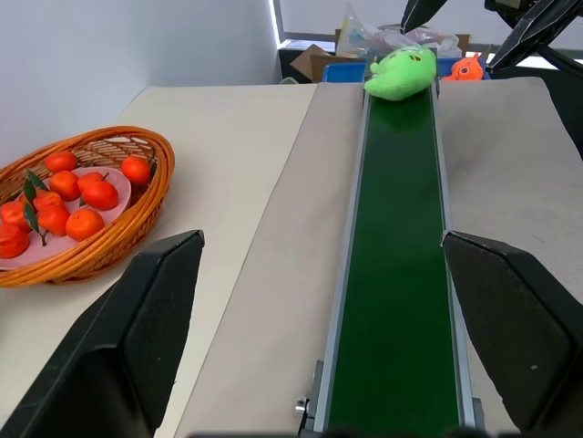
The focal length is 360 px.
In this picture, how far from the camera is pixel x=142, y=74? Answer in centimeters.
76 centimetres
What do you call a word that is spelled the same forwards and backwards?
A word that reads the same in both directions is called a palindrome.
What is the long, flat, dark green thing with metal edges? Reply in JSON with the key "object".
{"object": "conveyor belt"}
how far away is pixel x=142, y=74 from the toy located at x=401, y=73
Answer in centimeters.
56 centimetres
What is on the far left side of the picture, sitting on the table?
It is a woven basket holding a pink plate of small orange fruits.
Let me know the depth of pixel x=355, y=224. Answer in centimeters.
33 centimetres
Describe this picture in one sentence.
A green conveyor belt with a bright green plush toy at its far end runs along a table, with a basket of orange fruit to the left and black gripper parts in the foreground.
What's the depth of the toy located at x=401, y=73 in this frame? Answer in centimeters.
46 centimetres
